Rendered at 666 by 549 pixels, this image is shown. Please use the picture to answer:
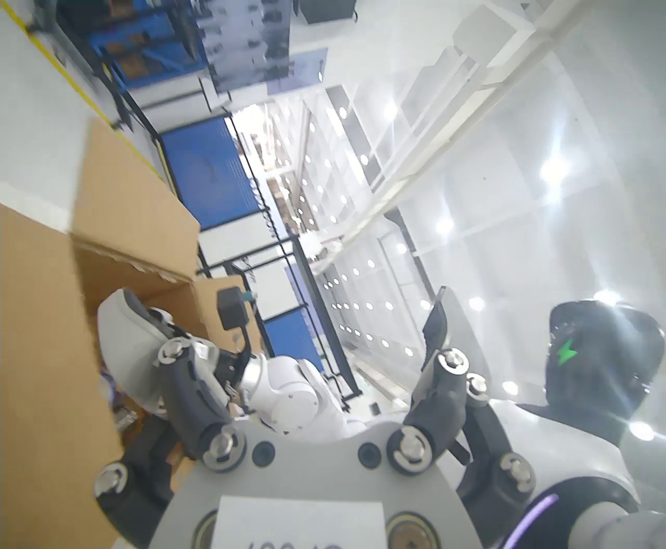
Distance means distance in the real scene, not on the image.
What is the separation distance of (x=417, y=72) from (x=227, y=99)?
3070mm

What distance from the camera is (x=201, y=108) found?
3.017 m

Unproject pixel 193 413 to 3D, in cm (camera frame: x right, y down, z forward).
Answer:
(-3.6, 3.8, 6.9)

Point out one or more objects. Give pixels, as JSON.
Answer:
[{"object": "round ceiling lamps", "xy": [554, 168]}]

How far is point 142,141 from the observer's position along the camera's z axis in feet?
8.576

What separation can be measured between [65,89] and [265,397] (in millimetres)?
2390

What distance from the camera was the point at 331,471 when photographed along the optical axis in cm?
5.6

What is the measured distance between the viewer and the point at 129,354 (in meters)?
0.081

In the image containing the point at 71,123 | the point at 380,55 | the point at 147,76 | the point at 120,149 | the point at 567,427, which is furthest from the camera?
the point at 380,55

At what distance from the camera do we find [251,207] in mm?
3205

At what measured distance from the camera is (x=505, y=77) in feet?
12.209

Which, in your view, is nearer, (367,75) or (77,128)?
(77,128)

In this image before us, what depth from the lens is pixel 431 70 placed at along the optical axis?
149.20 inches

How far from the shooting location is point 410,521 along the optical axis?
0.163ft

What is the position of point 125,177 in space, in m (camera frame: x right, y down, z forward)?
(-0.211, -0.111, 0.262)

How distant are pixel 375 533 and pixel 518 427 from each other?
497 mm

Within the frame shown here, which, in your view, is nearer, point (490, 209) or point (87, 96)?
point (87, 96)

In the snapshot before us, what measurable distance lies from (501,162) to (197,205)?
4576 millimetres
